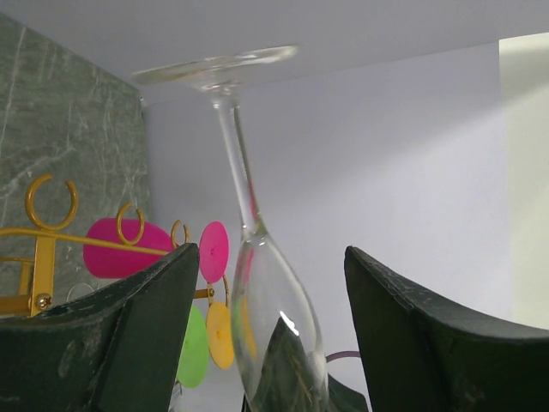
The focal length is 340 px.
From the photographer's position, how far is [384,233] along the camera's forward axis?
80.2cm

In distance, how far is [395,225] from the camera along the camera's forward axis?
797 millimetres

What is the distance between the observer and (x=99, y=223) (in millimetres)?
437

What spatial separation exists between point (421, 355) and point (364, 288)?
43 mm

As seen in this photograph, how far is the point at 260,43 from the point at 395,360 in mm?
712

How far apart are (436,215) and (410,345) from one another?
2.572ft

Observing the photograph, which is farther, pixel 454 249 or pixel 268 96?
pixel 268 96

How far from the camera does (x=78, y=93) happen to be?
2.194 feet

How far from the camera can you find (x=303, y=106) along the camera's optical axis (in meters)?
0.844

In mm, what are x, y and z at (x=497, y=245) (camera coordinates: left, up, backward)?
(-507, -83, -754)

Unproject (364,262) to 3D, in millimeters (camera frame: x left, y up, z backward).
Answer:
(-32, -19, -118)

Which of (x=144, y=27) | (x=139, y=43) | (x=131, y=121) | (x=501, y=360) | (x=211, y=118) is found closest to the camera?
(x=501, y=360)

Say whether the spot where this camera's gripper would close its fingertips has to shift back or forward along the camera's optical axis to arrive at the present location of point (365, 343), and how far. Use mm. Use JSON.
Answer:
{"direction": "back", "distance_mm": 37}

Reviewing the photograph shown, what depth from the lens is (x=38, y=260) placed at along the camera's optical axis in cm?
18.7

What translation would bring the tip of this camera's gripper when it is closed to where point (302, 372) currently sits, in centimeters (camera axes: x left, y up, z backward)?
(-1.7, -8.8, -6.9)

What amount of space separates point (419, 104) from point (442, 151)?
123 mm

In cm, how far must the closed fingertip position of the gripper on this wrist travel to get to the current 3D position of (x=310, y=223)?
69.5

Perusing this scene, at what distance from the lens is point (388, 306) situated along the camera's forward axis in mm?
91

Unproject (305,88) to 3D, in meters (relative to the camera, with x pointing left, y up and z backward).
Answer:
(-0.081, 0.300, -0.842)

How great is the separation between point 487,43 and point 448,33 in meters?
0.131

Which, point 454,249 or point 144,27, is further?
point 454,249

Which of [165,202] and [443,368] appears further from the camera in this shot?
[165,202]

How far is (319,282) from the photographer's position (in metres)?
0.833

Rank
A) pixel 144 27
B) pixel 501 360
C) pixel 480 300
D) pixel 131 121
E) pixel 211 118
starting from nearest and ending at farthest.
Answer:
pixel 501 360 < pixel 144 27 < pixel 480 300 < pixel 131 121 < pixel 211 118

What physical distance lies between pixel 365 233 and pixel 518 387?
787 millimetres

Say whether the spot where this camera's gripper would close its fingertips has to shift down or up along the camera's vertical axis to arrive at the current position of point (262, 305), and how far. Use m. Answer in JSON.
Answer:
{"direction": "down", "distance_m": 0.037}

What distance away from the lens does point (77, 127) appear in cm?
66.0
